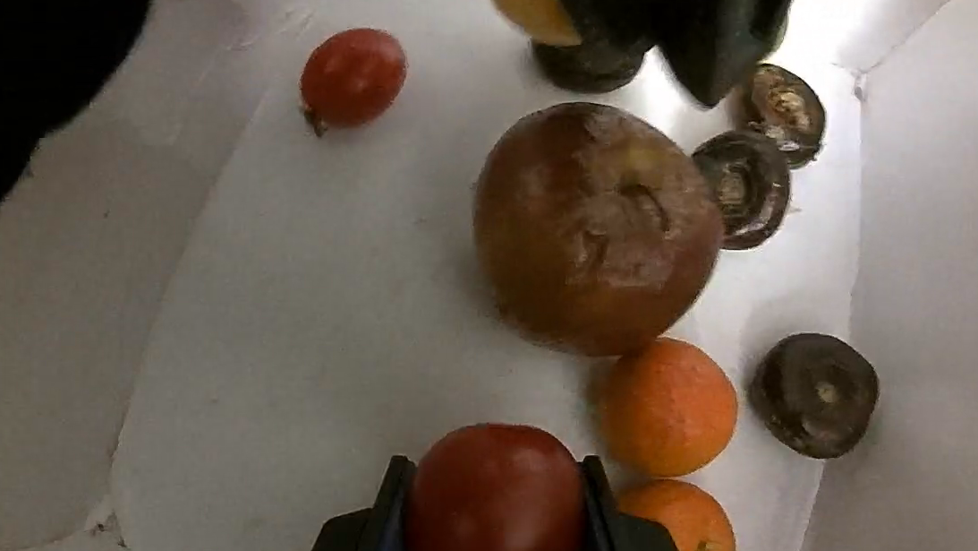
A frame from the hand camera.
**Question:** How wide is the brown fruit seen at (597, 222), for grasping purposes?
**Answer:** 2.5 inches.

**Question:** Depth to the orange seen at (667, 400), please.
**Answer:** 5.7 inches.

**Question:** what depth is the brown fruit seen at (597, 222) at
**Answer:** 4.7 inches.

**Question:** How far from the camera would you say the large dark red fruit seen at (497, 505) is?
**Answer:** 3.7 inches.

